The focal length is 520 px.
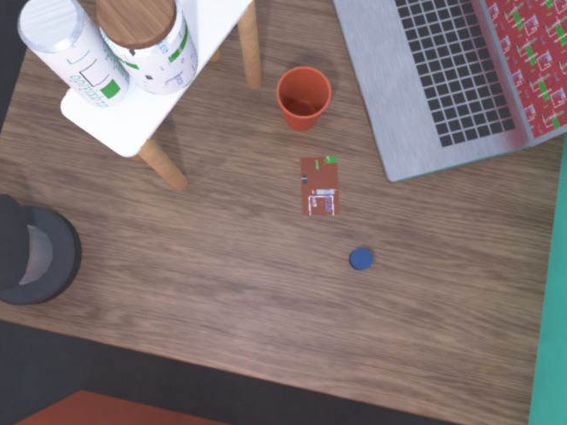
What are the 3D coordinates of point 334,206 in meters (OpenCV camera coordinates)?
(0.073, -0.008, 0.756)

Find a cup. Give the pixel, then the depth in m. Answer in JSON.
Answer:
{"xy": [303, 96], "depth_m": 0.766}

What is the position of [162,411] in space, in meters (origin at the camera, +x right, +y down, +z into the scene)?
(-0.319, 0.523, 1.380)

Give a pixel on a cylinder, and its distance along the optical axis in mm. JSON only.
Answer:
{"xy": [360, 259], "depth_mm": 725}

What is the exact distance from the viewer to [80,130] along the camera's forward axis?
77.1 cm

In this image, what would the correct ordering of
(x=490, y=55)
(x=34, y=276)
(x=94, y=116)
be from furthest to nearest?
(x=490, y=55), (x=34, y=276), (x=94, y=116)

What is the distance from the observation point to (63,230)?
71.5 centimetres

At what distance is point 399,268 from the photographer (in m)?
0.745

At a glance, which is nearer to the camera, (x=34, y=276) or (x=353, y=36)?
(x=34, y=276)

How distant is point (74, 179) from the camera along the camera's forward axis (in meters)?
0.761

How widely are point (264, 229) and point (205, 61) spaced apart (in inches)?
11.23

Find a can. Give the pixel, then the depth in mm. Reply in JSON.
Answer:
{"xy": [73, 47], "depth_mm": 406}

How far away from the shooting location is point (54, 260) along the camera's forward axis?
70.9 cm

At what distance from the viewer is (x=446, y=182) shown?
2.504 ft

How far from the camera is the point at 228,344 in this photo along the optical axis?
72.9cm

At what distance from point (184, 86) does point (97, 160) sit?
0.301 meters

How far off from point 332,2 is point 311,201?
31.3 centimetres

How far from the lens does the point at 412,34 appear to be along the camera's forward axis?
0.781 m

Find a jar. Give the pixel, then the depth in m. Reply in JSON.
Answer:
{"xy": [147, 31], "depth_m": 0.419}

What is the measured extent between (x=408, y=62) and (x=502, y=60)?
13.9cm
